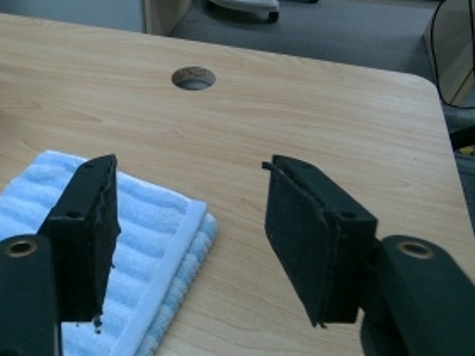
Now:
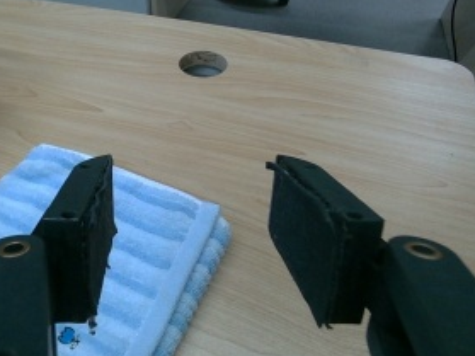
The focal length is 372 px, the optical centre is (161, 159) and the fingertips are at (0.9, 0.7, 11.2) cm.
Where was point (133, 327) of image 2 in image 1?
[131, 307]
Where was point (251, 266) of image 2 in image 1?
[235, 256]
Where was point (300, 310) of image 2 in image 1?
[278, 293]
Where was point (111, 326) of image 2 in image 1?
[112, 306]
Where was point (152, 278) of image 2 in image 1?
[147, 266]
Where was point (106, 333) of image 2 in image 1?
[107, 312]
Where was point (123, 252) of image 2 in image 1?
[122, 244]
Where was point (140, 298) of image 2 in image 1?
[137, 283]
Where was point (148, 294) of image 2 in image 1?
[144, 279]
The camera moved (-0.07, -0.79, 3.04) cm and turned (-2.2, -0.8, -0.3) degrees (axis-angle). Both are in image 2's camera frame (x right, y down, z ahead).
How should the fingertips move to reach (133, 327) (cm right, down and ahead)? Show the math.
Match in image 1: (131, 307)
Lens distortion: small
Corrected for the turn = (131, 307) rotated by (2.2, 0.8, 0.3) degrees = (136, 290)
Parallax in y = 290 - 327 = -37 px
Pixels from centre = 290 - 159 = 131 px
Depth = (focal length * move down - pixels from centre * move ahead) / parallax = (372 * (-0.79) - 131 * 3.04) / (-37) = (-293.88 - 398.24) / (-37) = -692.12 / (-37) = 18.7 cm
Right of the camera = (x - centre x) * depth / focal length = (133 - 161) * 18.7 / 372 = -1.4 cm
Down from the camera = (y - centre y) * depth / focal length = (327 - 159) * 18.7 / 372 = 8.4 cm
From the fingertips = (right, down, depth) - fingertips = (-1.4, 8.4, 18.7) - (0.9, 0.7, 11.2) = (-2.3, 7.7, 7.5) cm
Between the fingers? no
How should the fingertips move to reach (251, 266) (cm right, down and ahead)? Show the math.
Match in image 1: (235, 256)
Lens distortion: small
Corrected for the turn = (235, 256) rotated by (2.2, 0.8, 0.3) degrees = (239, 242)
Parallax in y = 242 - 266 = -24 px
Pixels from centre = 242 - 159 = 83 px
Depth = (focal length * move down - pixels from centre * move ahead) / parallax = (372 * (-0.79) - 83 * 3.04) / (-24) = (-293.88 - 252.32) / (-24) = -546.2 / (-24) = 22.8 cm
Right of the camera = (x - centre x) * depth / focal length = (251 - 161) * 22.8 / 372 = 5.5 cm
Down from the camera = (y - centre y) * depth / focal length = (266 - 159) * 22.8 / 372 = 6.6 cm
From the fingertips = (right, down, depth) - fingertips = (5.5, 6.6, 22.8) - (0.9, 0.7, 11.2) = (4.6, 5.9, 11.6) cm
Between the fingers? no
